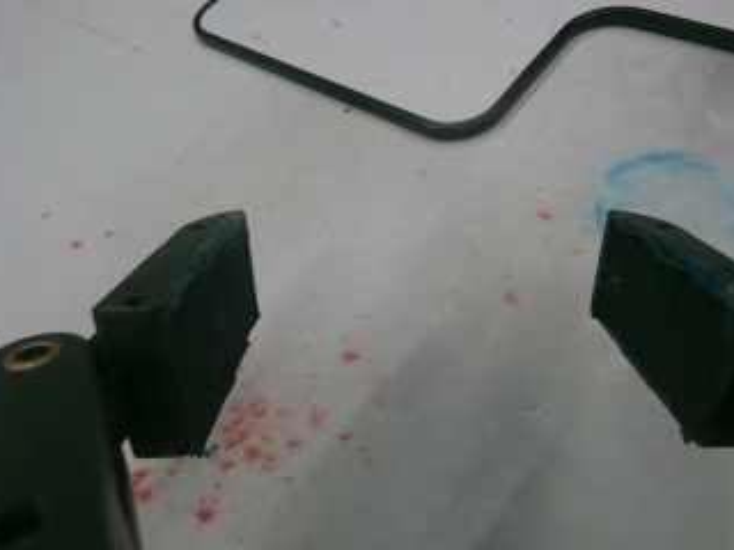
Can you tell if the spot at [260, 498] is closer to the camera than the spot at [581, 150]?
Yes.

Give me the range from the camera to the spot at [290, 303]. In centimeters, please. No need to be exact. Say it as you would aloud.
Fifteen centimetres.

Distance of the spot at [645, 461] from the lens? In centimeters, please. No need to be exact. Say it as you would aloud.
Ten centimetres.

